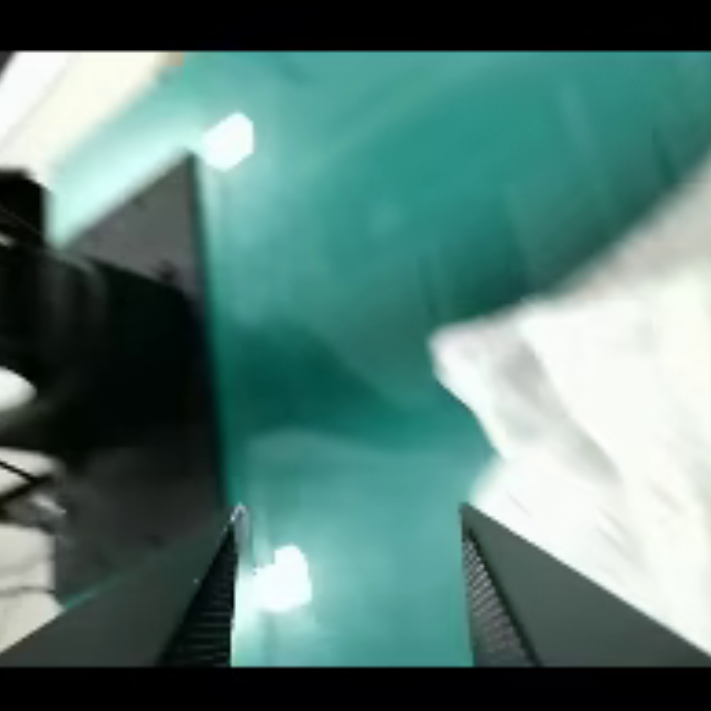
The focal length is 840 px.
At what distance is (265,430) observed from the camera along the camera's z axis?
0.462 metres

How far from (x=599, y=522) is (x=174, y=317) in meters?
0.288

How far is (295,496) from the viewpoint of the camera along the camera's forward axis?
1.444ft

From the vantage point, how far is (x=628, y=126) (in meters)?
0.361

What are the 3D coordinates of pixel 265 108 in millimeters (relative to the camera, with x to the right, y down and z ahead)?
(-54, -148, 509)

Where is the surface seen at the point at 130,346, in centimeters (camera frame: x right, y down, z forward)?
(-12.8, -0.5, 47.1)

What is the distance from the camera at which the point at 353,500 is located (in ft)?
1.360

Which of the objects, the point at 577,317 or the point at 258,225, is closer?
the point at 577,317

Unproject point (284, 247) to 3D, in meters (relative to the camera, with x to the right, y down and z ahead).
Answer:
(-0.041, -0.061, 0.479)

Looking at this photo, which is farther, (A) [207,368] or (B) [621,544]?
(A) [207,368]

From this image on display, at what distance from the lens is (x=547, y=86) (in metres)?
0.389

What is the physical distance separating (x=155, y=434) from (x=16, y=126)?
36.2cm

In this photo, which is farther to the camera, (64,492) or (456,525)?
(64,492)

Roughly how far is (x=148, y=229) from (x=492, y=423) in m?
0.303

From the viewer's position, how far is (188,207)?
539 millimetres

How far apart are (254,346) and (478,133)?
16.8 centimetres

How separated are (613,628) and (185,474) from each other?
0.401m

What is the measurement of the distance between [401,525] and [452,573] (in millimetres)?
36

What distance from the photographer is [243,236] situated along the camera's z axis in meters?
0.503

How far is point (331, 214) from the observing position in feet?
1.508

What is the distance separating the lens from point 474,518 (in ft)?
0.515
